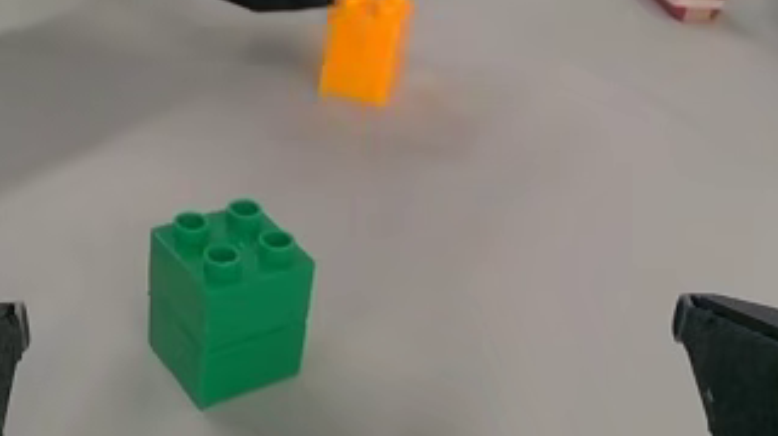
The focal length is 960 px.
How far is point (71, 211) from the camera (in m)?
0.32
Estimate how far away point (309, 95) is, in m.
0.41
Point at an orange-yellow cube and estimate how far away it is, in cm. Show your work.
Position in the image: (367, 25)
Edges: (328, 36), (400, 49)
Span in the image = √((400 - 328)² + (49 - 36)²) = 73 px
Physical span ≈ 3.0 cm
Distance from the camera = focal length · physical span / span in the image = 960 · 3.0 / 73 = 39.5 cm
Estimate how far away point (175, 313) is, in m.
0.25
